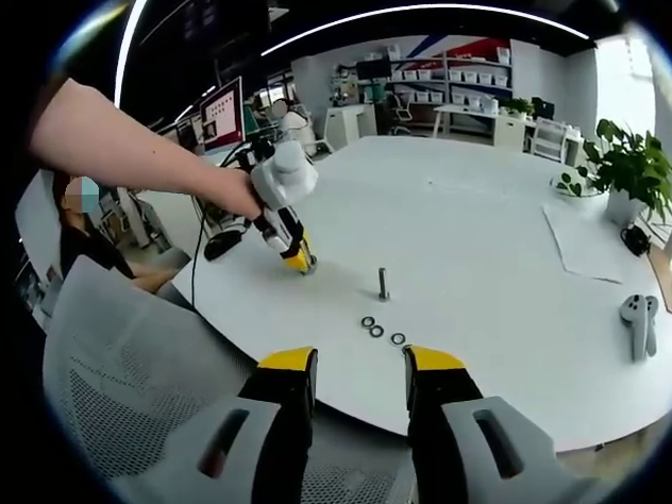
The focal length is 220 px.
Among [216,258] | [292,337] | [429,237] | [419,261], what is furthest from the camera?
[216,258]

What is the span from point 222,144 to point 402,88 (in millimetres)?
5423

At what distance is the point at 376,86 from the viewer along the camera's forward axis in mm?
3211

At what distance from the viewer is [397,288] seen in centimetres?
33.5

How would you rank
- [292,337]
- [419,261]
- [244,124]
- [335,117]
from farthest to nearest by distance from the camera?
1. [335,117]
2. [244,124]
3. [419,261]
4. [292,337]

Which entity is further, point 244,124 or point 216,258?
point 244,124

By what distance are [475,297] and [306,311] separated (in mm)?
262

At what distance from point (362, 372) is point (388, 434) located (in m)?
0.088

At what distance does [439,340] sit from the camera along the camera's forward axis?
25.3 cm

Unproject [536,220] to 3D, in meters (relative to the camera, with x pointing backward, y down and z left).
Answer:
(-0.371, -0.074, -0.478)

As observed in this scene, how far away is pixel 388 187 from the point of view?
0.595m

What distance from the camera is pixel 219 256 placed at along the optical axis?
1.659 feet

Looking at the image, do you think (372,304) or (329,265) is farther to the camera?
(329,265)

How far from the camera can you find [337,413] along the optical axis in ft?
0.702

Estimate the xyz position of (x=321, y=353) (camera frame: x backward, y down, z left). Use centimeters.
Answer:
(-27.8, 13.6, 2.1)

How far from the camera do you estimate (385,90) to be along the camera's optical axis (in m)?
3.321

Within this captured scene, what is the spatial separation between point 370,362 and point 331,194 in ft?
1.606

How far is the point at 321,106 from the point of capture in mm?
4648

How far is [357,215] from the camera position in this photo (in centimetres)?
51.5

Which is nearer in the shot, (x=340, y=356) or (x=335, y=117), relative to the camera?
(x=340, y=356)

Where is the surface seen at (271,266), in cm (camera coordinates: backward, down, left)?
(-43.8, 2.9, 13.0)

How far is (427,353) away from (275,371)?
70 mm

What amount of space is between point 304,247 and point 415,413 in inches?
12.71
